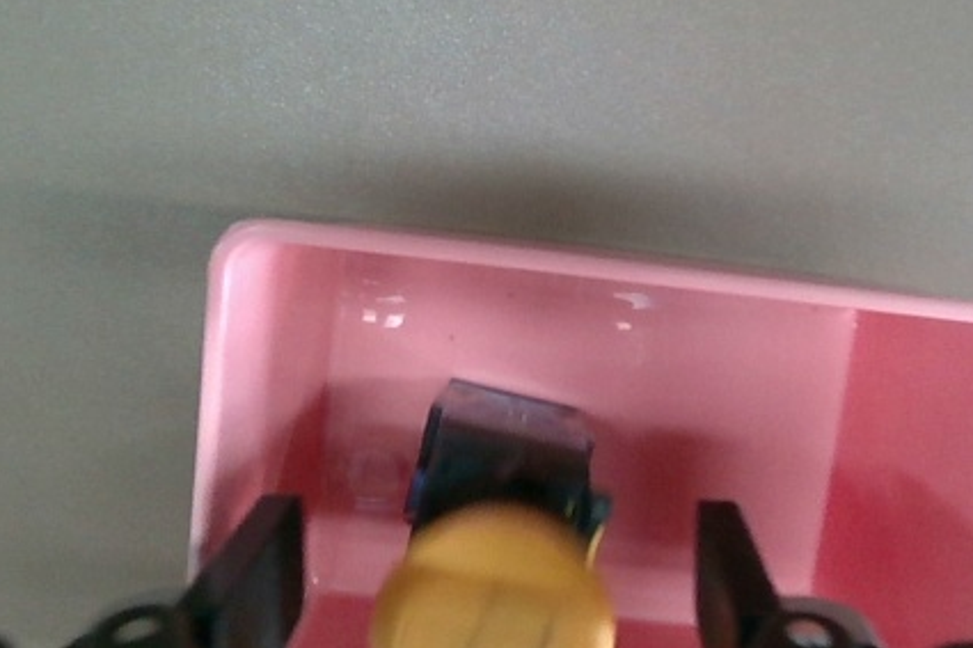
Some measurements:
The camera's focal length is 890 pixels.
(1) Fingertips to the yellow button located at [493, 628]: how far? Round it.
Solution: 0.03 m
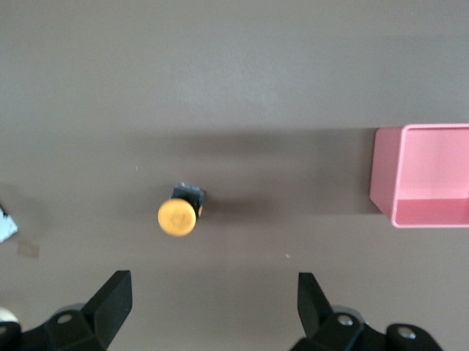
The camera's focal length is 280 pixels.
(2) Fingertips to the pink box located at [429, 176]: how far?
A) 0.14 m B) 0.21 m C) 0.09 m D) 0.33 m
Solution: D
